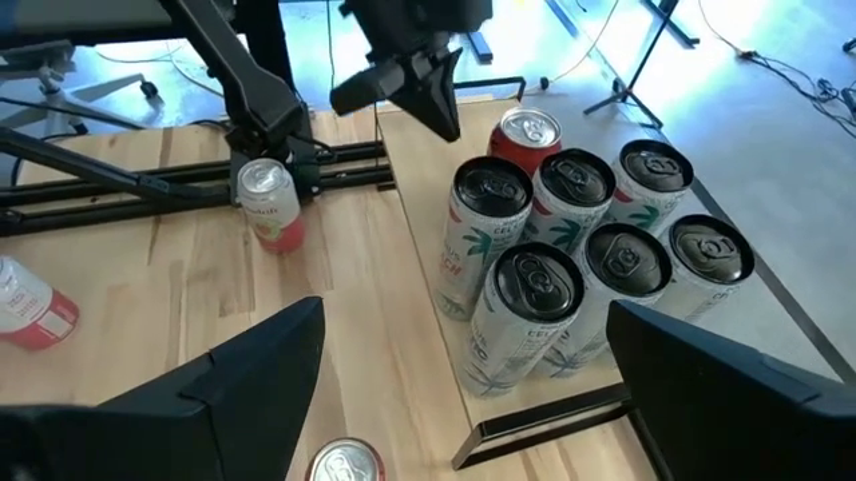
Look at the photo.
For someone facing the lens head-on, which arm, left or right, could reach the black-topped can at (x=709, y=247) without crossing their body?
Answer:
left
Would sliding the red can at (x=527, y=131) rightward in the image start closing the horizontal gap to the black-topped can at (x=709, y=247)?
Answer:
yes
